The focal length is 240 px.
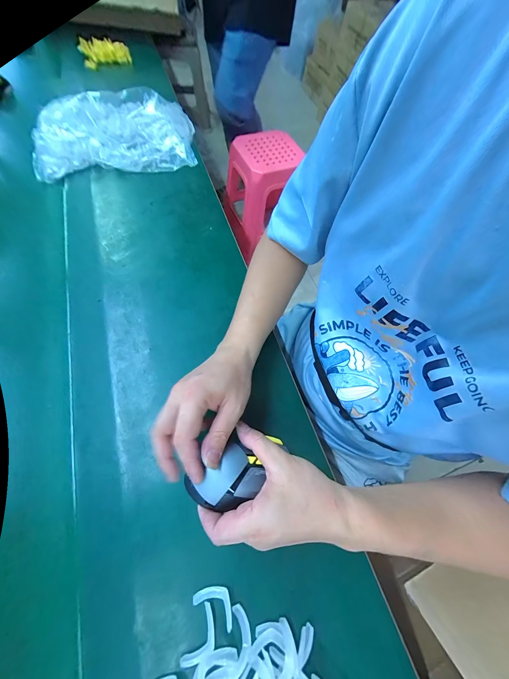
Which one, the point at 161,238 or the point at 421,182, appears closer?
the point at 421,182

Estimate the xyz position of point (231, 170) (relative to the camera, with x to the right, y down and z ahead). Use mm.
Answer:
(-114, -829, 1184)

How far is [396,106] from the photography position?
17.5 cm

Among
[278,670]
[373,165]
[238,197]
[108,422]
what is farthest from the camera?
[238,197]

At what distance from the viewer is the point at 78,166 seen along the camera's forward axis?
548 mm

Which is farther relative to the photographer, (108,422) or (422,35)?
(108,422)

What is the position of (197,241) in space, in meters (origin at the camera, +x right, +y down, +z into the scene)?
(-0.111, -0.192, 0.473)

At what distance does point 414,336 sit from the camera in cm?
24.7

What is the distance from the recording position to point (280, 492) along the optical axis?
221mm

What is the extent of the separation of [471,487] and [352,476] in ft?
0.66

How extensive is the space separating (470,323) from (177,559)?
1.210ft

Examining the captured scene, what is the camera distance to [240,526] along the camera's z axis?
0.21 m

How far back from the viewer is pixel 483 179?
0.505 feet

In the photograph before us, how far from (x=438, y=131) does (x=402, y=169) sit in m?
0.03

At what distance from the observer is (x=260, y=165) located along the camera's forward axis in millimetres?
998

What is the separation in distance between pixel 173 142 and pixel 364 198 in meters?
0.57

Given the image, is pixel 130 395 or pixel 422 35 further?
pixel 130 395

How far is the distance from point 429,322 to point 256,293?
0.20m

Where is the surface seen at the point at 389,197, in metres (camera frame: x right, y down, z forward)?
(0.113, -0.119, 0.202)

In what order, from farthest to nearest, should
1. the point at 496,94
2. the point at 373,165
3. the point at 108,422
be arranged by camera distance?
1. the point at 108,422
2. the point at 373,165
3. the point at 496,94

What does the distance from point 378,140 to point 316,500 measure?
1.008ft

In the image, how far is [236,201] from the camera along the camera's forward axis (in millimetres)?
1413

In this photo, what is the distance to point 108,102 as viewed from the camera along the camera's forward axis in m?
0.65
